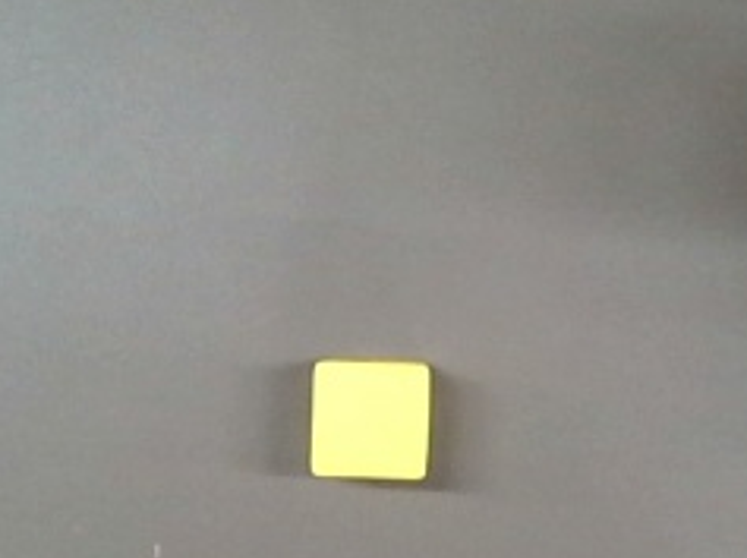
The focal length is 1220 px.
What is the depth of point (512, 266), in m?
0.564
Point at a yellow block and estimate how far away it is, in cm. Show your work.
Pixel: (373, 405)
Opposite edges: (314, 417), (431, 422)
Span in pixels = √((431 − 314)² + (422 − 417)²) = 117 px
True span ≈ 5.0 cm
Depth = focal length × true span ÷ span in pixels = 1220 × 5.0 ÷ 117 = 52.1 cm
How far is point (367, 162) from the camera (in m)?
0.561
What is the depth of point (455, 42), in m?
0.555
